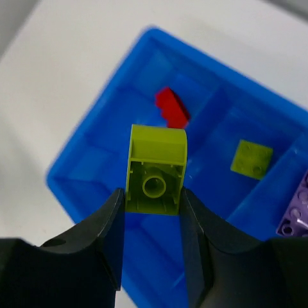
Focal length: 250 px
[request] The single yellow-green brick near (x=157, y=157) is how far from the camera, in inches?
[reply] 5.3
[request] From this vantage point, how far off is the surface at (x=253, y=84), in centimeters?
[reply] 18.7
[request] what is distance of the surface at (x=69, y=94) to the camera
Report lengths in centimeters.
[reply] 39.7
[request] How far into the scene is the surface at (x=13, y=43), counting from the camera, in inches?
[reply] 19.4
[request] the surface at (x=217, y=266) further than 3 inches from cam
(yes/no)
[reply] No.
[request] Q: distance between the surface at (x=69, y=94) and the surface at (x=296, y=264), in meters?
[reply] 0.409
